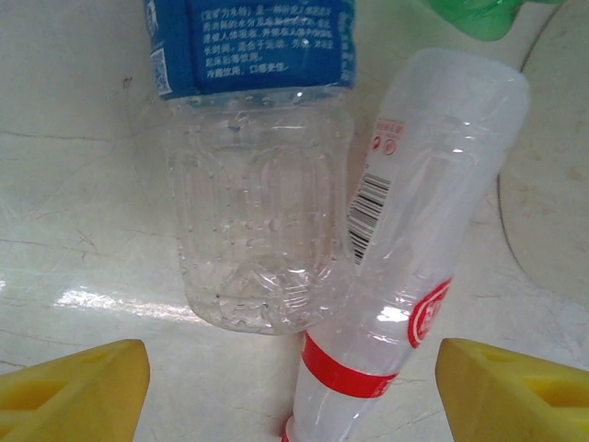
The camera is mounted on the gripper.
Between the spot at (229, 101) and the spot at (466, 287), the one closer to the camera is the spot at (229, 101).
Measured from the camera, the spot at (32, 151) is 12.6 centimeters away.
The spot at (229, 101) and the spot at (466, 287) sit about 19.5 centimeters from each other.
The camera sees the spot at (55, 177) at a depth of 13.0 centimeters.
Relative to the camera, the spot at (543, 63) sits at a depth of 19.1 centimeters.
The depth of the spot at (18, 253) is 13.1 centimeters.
